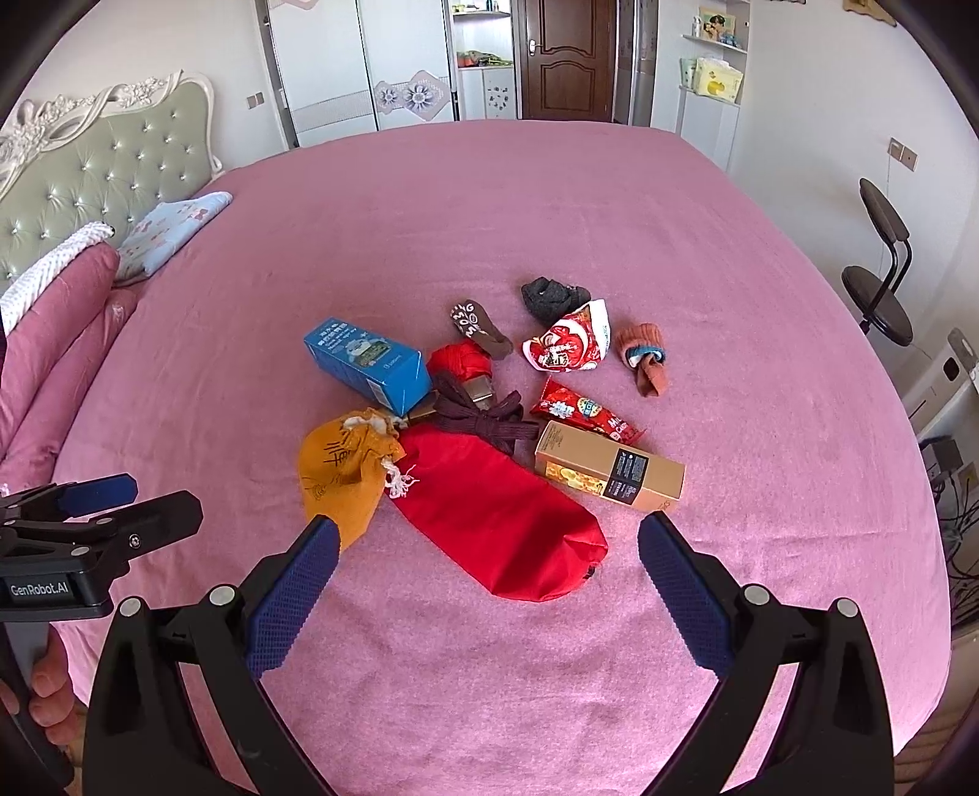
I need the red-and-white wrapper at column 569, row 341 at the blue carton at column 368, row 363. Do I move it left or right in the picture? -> left
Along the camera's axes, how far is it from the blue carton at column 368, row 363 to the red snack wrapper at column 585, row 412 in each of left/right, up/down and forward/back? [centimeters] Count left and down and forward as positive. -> -20, 5, 1
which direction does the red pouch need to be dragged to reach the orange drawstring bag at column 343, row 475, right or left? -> left
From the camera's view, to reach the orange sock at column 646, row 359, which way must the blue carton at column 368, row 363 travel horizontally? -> right
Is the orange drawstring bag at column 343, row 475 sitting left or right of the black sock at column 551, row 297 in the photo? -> left
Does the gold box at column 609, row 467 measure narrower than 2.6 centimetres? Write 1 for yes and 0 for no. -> 0
